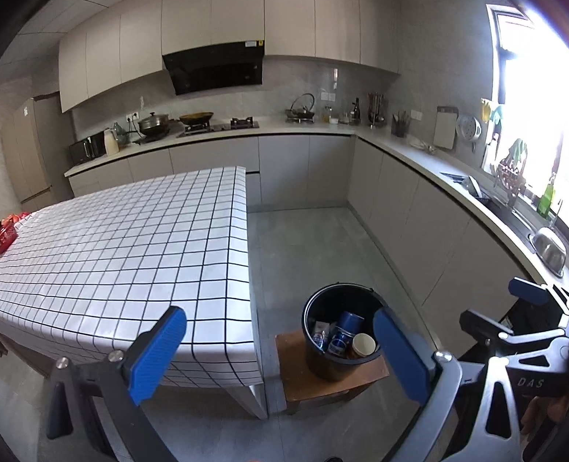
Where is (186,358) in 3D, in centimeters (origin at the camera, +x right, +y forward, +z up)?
(-13.2, 24.5, -17.1)

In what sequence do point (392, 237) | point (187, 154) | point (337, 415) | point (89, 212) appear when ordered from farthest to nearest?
point (187, 154) > point (392, 237) > point (337, 415) > point (89, 212)

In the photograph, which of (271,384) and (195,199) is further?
(271,384)

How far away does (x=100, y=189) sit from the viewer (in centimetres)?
165.7

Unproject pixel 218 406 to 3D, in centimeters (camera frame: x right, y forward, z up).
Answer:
(-31.4, 79.2, -83.6)

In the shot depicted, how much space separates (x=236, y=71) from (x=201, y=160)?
3.072 ft

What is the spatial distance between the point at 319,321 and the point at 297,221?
4.730 feet

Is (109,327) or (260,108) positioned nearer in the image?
(109,327)

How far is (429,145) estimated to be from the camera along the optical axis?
4.480 ft

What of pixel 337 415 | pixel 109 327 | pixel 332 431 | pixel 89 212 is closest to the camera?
pixel 109 327

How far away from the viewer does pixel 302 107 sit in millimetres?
2055

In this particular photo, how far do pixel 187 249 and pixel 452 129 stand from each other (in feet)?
6.159

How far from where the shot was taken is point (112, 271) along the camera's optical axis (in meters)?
0.350

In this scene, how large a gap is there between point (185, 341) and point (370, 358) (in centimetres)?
38.8

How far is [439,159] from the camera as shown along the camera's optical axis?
1291mm

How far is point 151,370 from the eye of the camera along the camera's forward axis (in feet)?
0.217

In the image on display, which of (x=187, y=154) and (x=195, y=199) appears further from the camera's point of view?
(x=187, y=154)

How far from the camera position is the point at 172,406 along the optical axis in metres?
0.746

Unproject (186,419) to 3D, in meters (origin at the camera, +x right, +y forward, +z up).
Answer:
(-0.465, 0.706, -0.900)

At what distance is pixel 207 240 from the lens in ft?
1.428

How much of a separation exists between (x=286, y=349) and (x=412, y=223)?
1083 millimetres

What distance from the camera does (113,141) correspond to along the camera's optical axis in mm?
1501

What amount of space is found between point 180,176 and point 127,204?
0.226m
